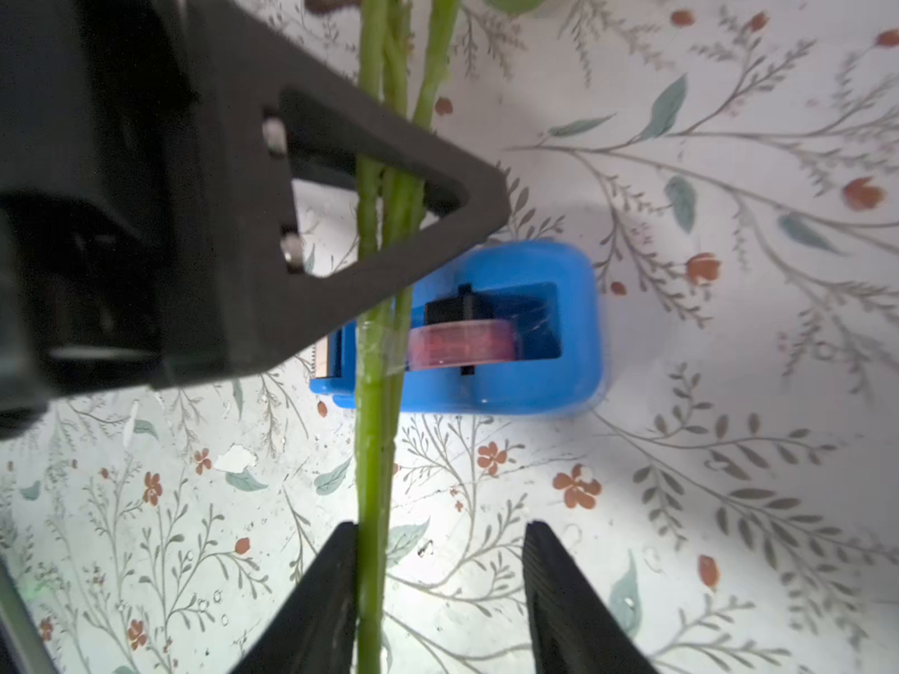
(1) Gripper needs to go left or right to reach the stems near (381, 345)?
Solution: left
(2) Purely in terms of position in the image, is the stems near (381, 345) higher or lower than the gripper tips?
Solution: higher
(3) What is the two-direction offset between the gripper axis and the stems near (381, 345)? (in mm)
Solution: left by 16 mm, up by 42 mm
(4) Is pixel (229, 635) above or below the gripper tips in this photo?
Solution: below
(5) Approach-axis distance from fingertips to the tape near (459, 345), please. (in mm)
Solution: 41 mm
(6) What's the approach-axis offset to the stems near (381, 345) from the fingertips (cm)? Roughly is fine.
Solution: 2 cm
